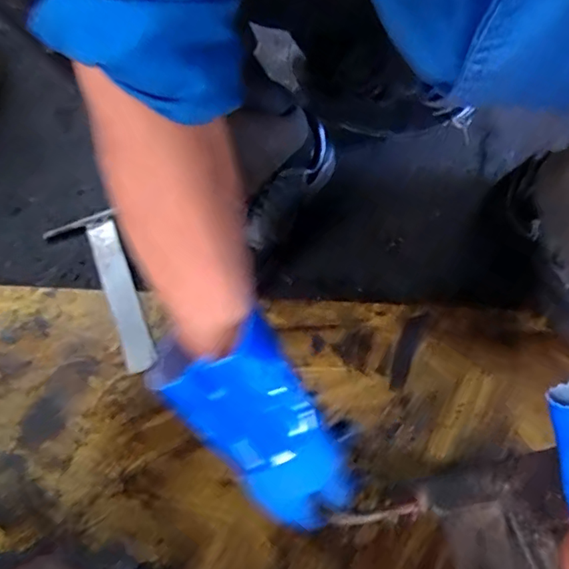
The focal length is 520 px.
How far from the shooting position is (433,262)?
2.315 feet

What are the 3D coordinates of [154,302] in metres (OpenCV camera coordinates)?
(-0.170, 0.024, 0.677)

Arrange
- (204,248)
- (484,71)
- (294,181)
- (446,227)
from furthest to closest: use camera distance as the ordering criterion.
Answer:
(446,227) > (294,181) > (204,248) > (484,71)

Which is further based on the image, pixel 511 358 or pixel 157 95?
pixel 511 358

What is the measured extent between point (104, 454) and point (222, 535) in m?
0.166

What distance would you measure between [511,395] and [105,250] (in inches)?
21.99

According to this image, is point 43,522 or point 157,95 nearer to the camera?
point 157,95

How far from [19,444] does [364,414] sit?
1.340ft

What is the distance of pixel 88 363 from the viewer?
649 millimetres

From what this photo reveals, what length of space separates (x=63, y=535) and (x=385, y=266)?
50.7cm

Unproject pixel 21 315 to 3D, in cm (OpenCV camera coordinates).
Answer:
(-34.4, 4.1, 67.6)

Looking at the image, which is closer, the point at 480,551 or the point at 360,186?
the point at 480,551

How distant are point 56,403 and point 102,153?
416mm

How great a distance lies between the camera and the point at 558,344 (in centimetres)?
65.2

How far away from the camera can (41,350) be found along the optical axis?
65.3 centimetres

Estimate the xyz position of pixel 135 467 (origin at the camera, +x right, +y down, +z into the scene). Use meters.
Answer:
(-0.173, 0.212, 0.598)

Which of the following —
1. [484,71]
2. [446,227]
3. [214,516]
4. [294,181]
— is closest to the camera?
[484,71]

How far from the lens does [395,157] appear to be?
0.773 m

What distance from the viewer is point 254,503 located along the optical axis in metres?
0.575

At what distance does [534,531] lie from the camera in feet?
1.232

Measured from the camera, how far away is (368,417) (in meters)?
0.613

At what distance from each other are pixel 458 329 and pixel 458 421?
4.60 inches

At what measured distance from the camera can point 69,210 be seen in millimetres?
750
